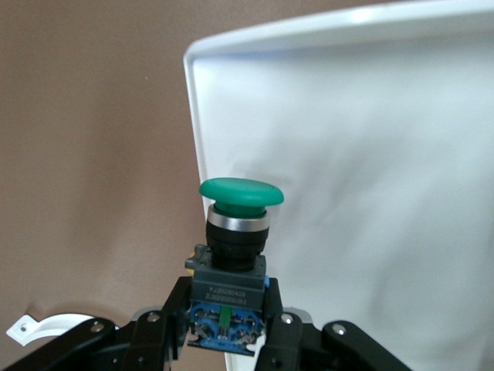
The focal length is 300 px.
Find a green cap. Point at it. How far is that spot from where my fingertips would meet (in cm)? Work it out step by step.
Where the fingertips would meet: pixel (229, 295), depth ≈ 16.4 cm
Green cap: pixel (241, 192), depth ≈ 13.1 cm
Ahead = object depth - fingertip depth = 13.1 - 16.4 = -3.3 cm
Right of the fingertips ≈ 0.7 cm
Down from the fingertips ≈ -5.7 cm
Total distance = √(ahead² + right² + down²) = √((-3.3)² + 0.7² + (-5.7)²) = 6.6 cm
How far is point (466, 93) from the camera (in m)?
0.201
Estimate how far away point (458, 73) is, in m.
0.198
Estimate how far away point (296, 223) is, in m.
0.250
